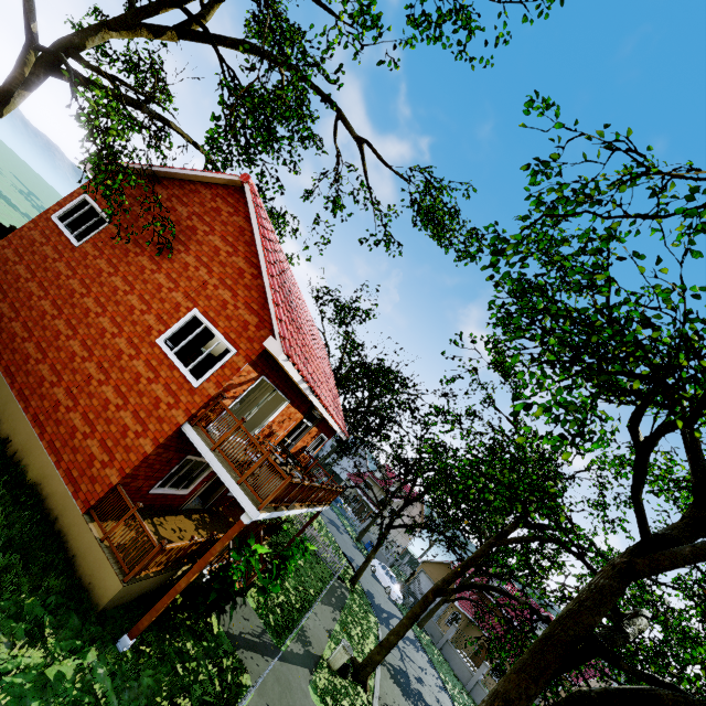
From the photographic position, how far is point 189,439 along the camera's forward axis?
31.4ft

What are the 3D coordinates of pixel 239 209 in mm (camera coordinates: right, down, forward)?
(-3666, -4668, 11445)

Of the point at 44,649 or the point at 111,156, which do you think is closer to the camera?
the point at 44,649

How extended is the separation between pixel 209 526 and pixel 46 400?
263 inches

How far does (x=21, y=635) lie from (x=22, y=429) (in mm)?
5187

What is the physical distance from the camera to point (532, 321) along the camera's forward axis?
4.43m

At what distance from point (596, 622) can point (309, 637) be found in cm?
1321

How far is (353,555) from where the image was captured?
34062 mm

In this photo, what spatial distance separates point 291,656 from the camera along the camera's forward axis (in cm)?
1229

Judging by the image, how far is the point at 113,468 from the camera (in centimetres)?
859

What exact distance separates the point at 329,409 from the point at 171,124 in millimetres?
12625

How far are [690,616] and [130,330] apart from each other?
70.1 feet

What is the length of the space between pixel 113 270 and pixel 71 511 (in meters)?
6.89

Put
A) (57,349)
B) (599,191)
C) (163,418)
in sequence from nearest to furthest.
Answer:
(599,191), (163,418), (57,349)

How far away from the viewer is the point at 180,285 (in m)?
10.5

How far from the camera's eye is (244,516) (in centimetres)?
805

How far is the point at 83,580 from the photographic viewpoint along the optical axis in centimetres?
770

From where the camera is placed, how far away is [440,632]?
3238 cm

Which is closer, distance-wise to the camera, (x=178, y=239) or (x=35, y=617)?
(x=35, y=617)

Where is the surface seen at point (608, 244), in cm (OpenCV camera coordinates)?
(326, -139, 450)

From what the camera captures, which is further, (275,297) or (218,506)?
(218,506)

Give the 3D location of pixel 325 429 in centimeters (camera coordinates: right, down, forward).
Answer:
(-147, 416, 1916)

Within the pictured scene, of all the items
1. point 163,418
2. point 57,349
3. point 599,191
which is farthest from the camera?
point 57,349
